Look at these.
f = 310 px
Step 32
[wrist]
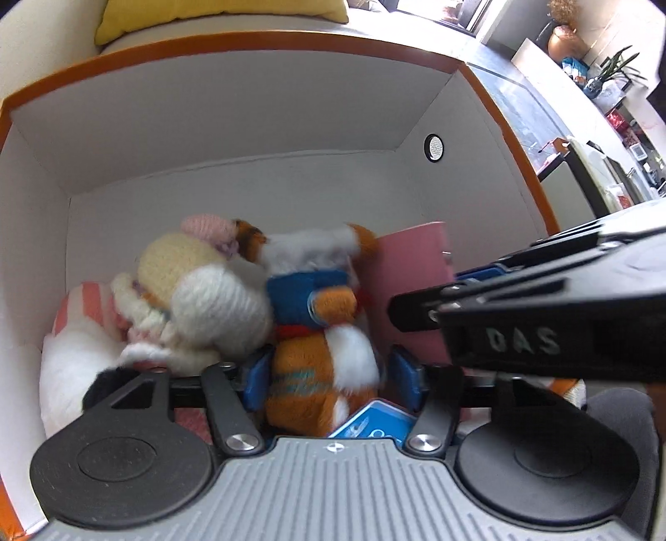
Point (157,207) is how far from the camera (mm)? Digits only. 194
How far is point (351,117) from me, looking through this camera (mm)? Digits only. 208
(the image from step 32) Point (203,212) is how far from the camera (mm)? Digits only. 203
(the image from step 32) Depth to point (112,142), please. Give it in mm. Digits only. 152
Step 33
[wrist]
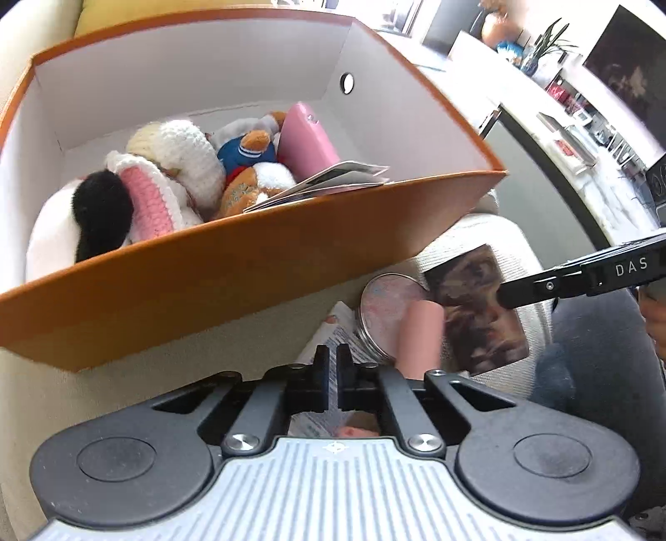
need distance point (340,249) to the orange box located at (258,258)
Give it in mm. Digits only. 50
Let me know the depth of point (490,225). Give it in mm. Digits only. 339
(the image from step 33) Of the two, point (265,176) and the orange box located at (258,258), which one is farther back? point (265,176)
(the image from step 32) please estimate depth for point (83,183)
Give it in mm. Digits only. 172
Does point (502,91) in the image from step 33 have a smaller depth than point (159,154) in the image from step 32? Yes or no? no
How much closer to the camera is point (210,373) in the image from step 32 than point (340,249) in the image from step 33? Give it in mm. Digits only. 74
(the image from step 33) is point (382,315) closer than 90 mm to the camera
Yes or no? no
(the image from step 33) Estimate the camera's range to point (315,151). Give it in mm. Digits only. 172
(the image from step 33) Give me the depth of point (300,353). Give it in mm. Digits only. 198
